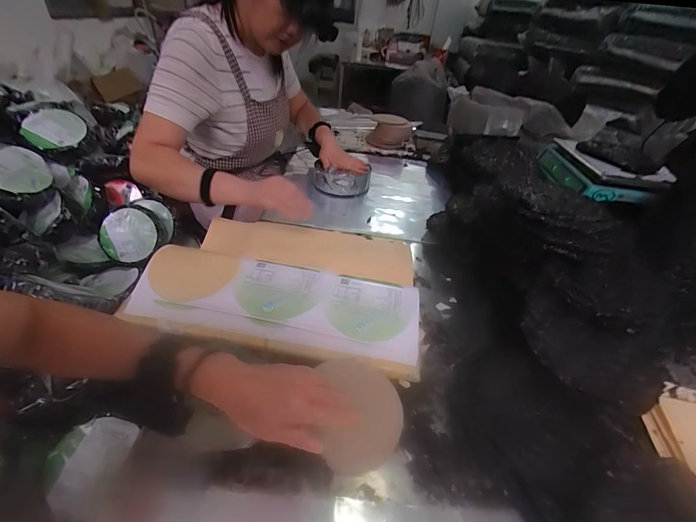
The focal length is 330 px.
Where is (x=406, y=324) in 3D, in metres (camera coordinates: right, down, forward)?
(0.098, 0.107, 0.546)

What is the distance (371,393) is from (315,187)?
0.694 metres

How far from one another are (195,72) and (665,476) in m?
0.984

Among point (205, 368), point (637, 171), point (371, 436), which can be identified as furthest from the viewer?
point (637, 171)

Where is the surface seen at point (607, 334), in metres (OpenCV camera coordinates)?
(0.385, 0.110, 0.494)

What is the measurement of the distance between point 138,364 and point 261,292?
257 millimetres

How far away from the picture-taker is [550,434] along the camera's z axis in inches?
16.92

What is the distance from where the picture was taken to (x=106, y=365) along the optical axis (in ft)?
0.988

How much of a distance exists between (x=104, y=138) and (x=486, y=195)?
1264 mm

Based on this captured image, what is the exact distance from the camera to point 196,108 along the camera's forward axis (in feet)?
2.331

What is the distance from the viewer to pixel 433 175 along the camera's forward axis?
116.6cm

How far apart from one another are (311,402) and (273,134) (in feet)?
2.673

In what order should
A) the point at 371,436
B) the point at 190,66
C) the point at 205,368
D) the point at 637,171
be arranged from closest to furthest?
the point at 205,368, the point at 371,436, the point at 190,66, the point at 637,171

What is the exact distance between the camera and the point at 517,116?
1150mm

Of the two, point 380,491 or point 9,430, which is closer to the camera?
point 380,491

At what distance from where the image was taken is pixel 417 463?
0.428 meters

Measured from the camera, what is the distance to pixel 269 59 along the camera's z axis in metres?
0.821

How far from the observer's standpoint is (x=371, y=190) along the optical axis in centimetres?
104.0

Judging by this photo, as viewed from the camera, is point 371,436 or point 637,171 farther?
point 637,171

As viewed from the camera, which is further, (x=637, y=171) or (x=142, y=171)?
(x=637, y=171)

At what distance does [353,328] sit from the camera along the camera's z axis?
1.747ft

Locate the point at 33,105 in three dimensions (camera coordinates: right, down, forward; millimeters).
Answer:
(-962, -473, 976)

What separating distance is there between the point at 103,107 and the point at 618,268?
187.1cm
